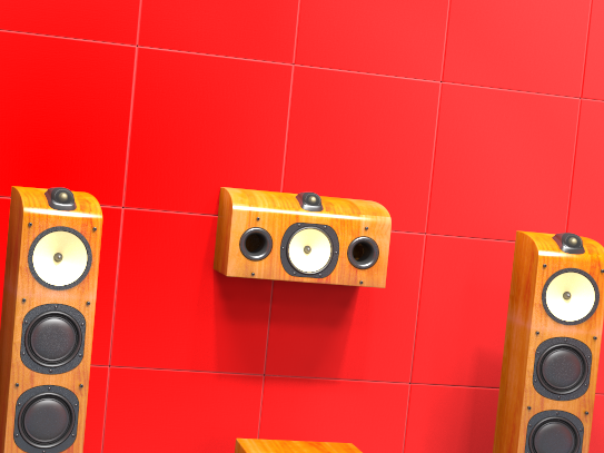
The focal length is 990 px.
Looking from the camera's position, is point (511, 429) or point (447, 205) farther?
point (447, 205)

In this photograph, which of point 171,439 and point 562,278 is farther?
point 171,439

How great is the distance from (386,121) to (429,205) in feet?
1.02

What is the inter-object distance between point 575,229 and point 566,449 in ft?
2.83

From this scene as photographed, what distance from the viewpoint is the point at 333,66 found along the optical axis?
10.4 ft

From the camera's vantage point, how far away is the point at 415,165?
3.27 m

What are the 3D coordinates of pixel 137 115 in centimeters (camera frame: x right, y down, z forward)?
(-51, -34, 303)

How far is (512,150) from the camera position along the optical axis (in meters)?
3.36

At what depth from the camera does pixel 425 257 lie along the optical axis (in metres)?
3.30

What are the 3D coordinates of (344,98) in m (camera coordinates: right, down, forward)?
(0.13, -0.41, 3.20)

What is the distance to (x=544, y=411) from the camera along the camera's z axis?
9.38ft

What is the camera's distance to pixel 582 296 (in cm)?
287

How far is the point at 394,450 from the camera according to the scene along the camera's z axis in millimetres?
3308

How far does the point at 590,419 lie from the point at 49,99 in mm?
1841

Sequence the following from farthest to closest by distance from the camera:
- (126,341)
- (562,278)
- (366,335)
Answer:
(366,335) → (126,341) → (562,278)

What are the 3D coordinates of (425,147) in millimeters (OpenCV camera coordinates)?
(402, -258, 3277)

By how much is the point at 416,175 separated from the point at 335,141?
0.30m

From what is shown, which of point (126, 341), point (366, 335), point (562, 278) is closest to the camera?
point (562, 278)

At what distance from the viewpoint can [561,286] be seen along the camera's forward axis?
9.40 feet

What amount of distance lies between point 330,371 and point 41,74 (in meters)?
1.32

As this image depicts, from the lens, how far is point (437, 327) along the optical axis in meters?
3.32

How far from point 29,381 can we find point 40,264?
0.97 feet
